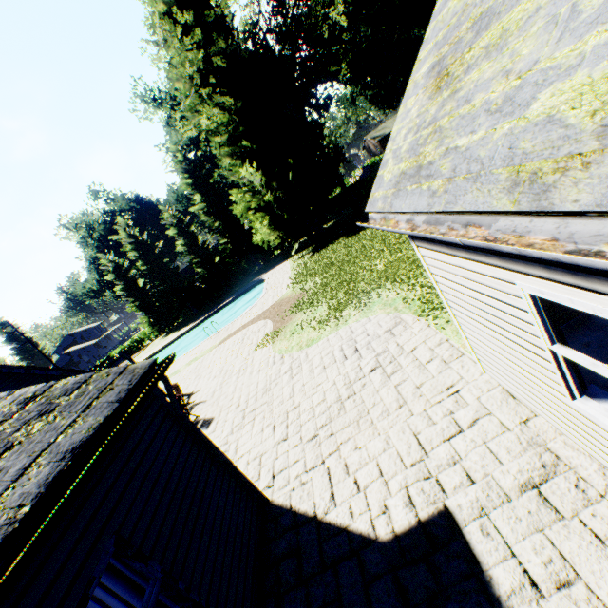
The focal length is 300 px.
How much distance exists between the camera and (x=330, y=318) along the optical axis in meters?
11.6

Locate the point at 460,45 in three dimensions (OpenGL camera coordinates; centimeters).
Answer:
(166, 274, -322)

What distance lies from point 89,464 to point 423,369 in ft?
18.8

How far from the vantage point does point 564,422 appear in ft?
12.0

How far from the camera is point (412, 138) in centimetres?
385

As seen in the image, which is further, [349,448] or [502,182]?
[349,448]

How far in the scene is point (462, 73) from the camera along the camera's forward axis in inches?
118

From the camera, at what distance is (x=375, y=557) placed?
158 inches

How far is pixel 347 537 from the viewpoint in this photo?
14.5ft

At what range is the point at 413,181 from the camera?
136 inches

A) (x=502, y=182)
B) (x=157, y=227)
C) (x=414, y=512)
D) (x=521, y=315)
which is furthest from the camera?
(x=157, y=227)

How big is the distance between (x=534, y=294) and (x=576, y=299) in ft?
1.42

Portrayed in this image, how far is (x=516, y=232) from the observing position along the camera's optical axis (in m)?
2.00

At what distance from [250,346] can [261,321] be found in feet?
8.84

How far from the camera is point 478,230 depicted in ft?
7.82

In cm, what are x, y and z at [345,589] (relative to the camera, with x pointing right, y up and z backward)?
(53, -367, -390)

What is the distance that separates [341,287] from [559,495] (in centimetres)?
1073

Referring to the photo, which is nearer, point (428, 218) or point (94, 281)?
point (428, 218)

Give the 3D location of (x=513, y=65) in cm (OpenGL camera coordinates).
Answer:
(155, 176, -224)

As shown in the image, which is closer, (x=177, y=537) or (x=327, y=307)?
(x=177, y=537)

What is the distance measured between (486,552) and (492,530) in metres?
0.24

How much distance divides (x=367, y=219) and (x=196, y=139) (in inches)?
1785

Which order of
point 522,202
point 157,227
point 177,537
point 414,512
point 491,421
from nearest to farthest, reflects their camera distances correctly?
point 522,202 < point 177,537 < point 414,512 < point 491,421 < point 157,227
